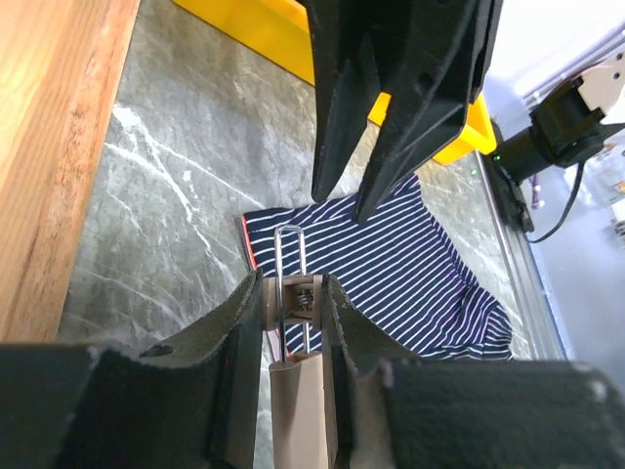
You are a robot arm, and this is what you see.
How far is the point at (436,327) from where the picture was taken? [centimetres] 32.8 cm
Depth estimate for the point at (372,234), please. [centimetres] 33.2 cm
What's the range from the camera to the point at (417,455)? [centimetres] 3.1 cm
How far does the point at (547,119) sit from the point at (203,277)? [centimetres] 46.9 cm
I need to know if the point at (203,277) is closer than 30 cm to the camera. yes
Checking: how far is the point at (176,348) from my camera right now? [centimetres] 7.7 cm
